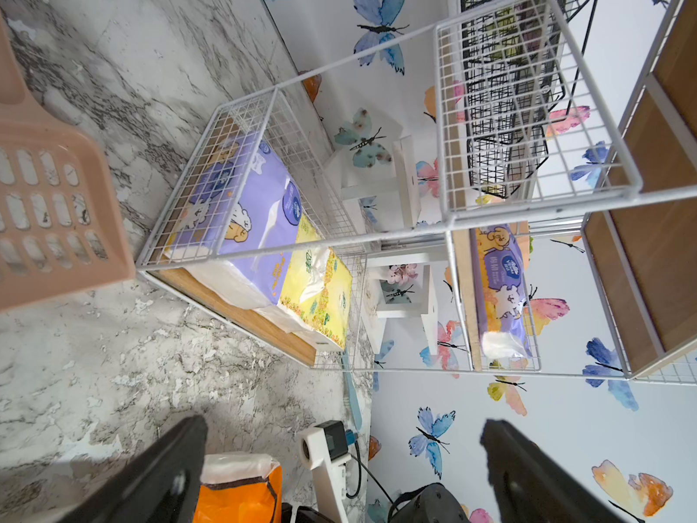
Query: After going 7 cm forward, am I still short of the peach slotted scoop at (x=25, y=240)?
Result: Yes.
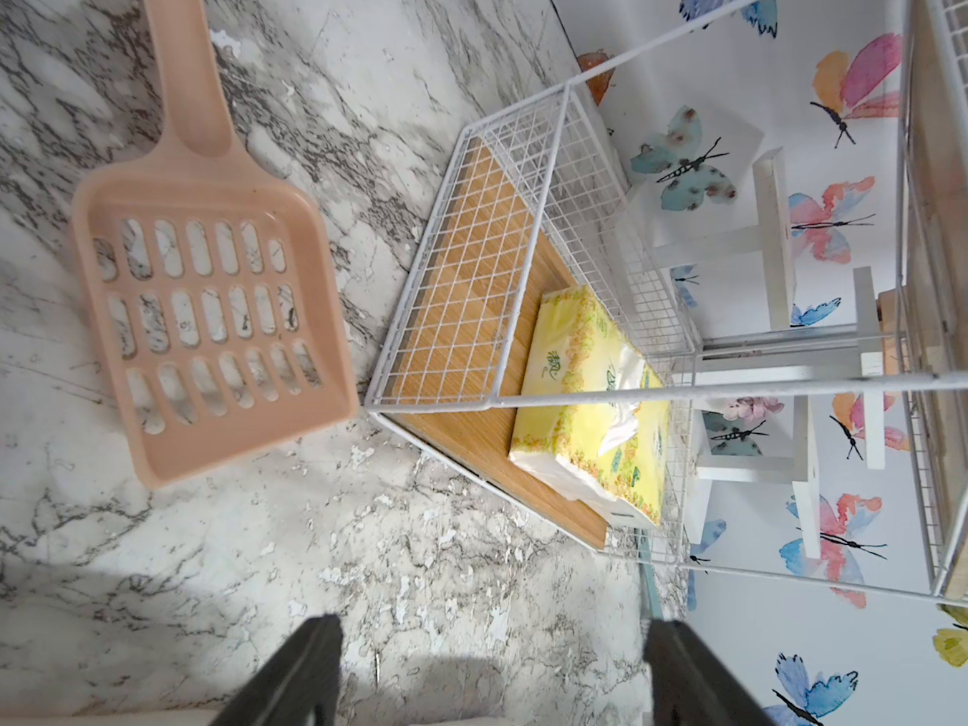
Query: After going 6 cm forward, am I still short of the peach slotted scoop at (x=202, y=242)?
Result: Yes.
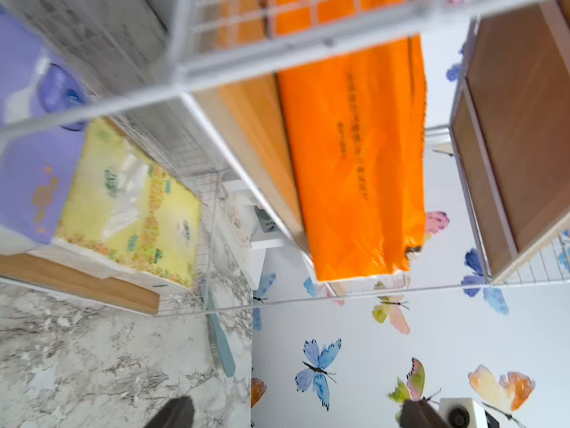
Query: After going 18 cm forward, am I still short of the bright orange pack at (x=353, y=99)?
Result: No.
